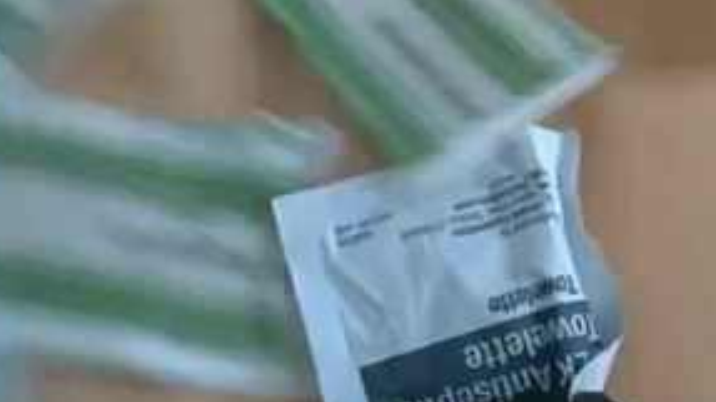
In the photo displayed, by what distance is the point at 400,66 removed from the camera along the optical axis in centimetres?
13.0

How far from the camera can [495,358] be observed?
0.110 meters

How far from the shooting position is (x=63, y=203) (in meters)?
0.126

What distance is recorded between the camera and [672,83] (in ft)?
0.410

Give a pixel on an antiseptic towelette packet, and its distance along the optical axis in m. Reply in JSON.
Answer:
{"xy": [445, 323], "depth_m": 0.113}

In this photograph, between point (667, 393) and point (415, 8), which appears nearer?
point (667, 393)

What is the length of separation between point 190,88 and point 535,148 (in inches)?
2.12

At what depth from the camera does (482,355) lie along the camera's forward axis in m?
0.111

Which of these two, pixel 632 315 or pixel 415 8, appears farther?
pixel 415 8

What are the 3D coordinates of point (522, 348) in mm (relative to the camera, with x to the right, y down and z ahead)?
(23, 21, 110)

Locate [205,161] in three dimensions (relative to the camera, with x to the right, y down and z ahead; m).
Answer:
(-0.022, -0.006, 0.127)

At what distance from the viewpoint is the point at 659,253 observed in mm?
114

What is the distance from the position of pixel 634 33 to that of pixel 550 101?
0.064 feet

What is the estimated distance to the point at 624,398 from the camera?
0.106 m

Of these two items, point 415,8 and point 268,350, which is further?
point 415,8

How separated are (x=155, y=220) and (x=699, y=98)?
85 mm

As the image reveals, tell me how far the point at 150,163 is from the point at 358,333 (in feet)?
0.133

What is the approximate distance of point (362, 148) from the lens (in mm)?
125
